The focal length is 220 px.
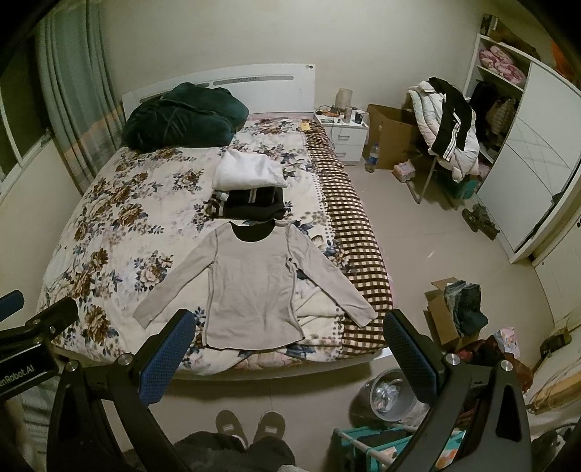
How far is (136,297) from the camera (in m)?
0.713

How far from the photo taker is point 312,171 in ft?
4.304

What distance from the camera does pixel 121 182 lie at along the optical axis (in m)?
1.075

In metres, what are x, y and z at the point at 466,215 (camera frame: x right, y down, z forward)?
(2.242, -0.397, 2.146)

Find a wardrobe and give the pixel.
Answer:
[537, 163]

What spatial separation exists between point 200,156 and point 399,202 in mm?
2047

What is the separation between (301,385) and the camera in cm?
111.4

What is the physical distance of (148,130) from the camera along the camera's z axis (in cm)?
121.4

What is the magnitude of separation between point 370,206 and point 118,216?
214.2 cm

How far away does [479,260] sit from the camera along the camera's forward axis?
1786mm

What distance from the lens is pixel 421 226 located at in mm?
2036

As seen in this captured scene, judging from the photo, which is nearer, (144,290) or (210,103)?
(144,290)

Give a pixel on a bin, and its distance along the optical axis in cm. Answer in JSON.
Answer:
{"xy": [392, 394], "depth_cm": 92.2}

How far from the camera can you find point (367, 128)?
207.9 cm

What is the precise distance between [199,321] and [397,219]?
2.035m

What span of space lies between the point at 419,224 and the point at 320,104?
66.05 inches

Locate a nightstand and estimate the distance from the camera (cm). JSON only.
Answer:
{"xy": [343, 132], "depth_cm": 212.9}

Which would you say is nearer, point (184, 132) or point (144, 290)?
point (144, 290)

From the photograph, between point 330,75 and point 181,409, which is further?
point 330,75

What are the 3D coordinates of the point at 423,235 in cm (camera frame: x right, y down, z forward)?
(137.0, -11.5, 196.7)
